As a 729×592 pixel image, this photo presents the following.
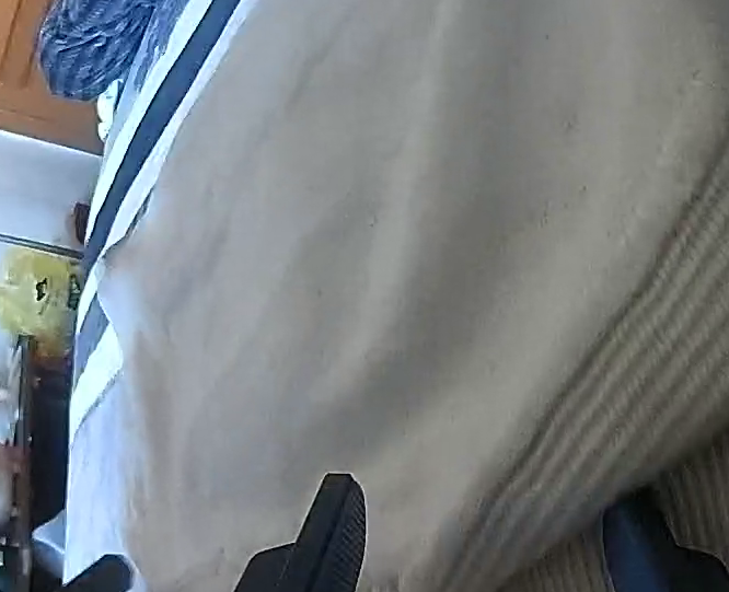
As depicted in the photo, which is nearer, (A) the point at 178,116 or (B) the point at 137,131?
(A) the point at 178,116

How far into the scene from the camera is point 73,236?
2.388 meters

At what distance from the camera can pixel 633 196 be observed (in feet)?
0.360

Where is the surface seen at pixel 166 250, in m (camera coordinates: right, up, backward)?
(-0.127, 0.029, -0.418)

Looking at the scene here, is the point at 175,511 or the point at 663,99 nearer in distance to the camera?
the point at 663,99

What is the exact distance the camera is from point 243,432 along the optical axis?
0.268 metres

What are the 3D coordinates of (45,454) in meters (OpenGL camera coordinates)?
(-0.844, -0.396, -1.580)

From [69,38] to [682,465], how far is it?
1117mm

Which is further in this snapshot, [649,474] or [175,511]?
[175,511]

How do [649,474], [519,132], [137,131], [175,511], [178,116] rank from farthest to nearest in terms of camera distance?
1. [137,131]
2. [178,116]
3. [175,511]
4. [519,132]
5. [649,474]

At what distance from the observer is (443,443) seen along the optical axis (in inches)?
5.87

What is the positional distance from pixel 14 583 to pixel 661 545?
5.337ft

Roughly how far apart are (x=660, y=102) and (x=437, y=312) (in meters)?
0.073

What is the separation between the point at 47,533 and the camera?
1.392m

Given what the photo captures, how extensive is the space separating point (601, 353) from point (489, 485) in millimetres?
35

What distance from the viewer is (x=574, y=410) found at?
0.366ft

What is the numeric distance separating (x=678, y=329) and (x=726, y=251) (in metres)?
0.015

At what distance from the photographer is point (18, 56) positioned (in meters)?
2.087

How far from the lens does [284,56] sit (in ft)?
1.060

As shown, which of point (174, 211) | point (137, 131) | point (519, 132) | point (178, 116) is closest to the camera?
point (519, 132)

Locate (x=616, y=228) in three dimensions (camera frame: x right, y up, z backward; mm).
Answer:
(44, 12, -111)

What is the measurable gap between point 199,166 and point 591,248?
1.060 feet

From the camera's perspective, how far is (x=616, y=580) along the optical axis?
0.318 ft
